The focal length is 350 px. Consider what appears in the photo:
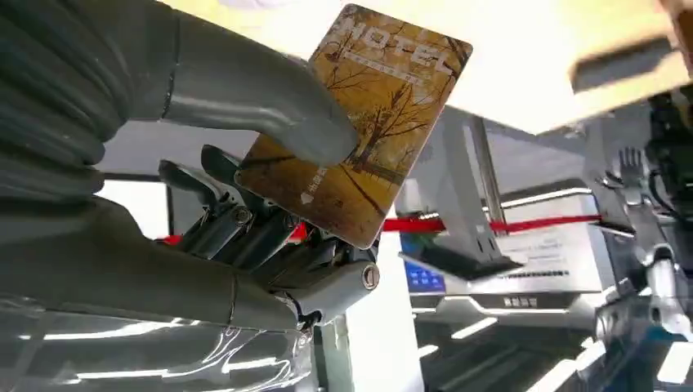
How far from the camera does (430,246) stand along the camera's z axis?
1.401 m

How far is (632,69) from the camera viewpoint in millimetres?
351

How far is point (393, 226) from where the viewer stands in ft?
4.031

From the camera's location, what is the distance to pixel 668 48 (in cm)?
33.9
